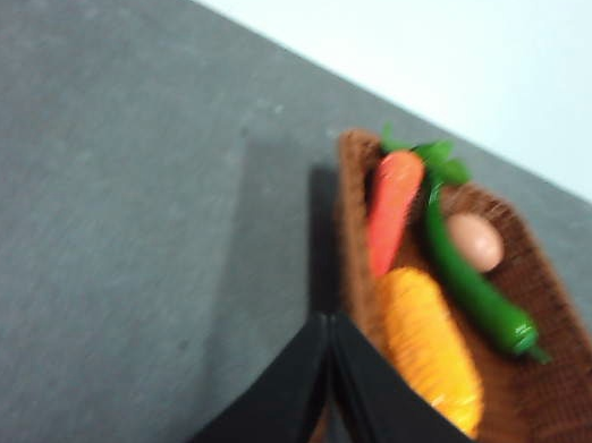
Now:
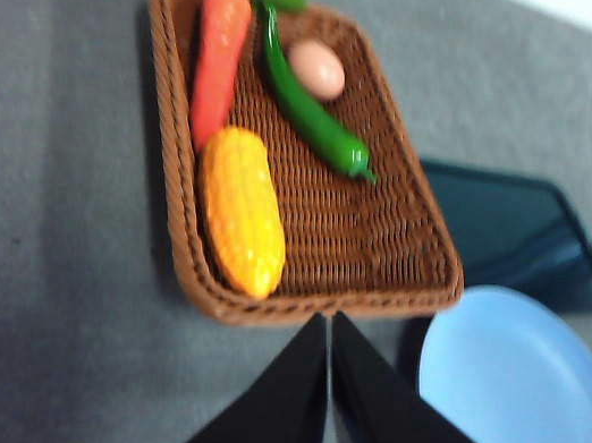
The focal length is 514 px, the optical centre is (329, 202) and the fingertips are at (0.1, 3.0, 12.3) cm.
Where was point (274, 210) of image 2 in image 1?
[459, 352]
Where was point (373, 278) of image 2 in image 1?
out of view
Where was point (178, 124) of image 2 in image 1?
[361, 250]
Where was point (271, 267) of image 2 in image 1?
[467, 412]
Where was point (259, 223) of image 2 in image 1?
[453, 359]
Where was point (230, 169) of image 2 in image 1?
[413, 302]
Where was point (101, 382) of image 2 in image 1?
out of view
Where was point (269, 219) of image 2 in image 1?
[461, 359]
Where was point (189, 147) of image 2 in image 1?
[369, 275]
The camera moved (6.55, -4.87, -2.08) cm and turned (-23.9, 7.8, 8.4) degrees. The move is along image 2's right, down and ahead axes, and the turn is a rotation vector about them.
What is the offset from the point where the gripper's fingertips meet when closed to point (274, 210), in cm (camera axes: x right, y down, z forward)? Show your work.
Same point in image 1: (459, 352)
Lens distortion: small
Corrected for the turn = (459, 352) rotated by (23.9, -7.8, -8.4) degrees = (388, 118)
Disparity in x = 388 - 274 = 114 px
Pixels from centre = 388 - 329 = 59 px
Depth = (focal length * move right - pixels from centre * move ahead) / disparity = (514 * 6.55 - 59 * (-2.08)) / 114 = (3366.7 - (-122.72)) / 114 = 3489.42 / 114 = 30.6 cm
Right of the camera = (x - centre x) * depth / focal length = (274 - 329) * 30.6 / 514 = -3.3 cm
Down from the camera = (y - centre y) * depth / focal length = (210 - 202) * 30.6 / 514 = 0.5 cm
From the fingertips = (right, down, depth) - fingertips = (-3.3, 0.5, 30.6) - (0.1, 3.0, 12.3) = (-3.4, -2.5, 18.3) cm
Between the fingers? no
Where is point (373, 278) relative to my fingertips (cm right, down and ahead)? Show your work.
Same point in image 1: out of view, so can't triangulate
Estimated depth ~ 38.9 cm
Right of the camera = (x - centre x) * depth / focal length = (373 - 329) * 38.9 / 514 = 3.3 cm
Down from the camera = (y - centre y) * depth / focal length = (278 - 202) * 38.9 / 514 = 5.8 cm
From the fingertips = (right, down, depth) - fingertips = (3.3, 5.8, 38.9) - (0.1, 3.0, 12.3) = (3.2, 2.8, 26.6) cm
Between the fingers? no
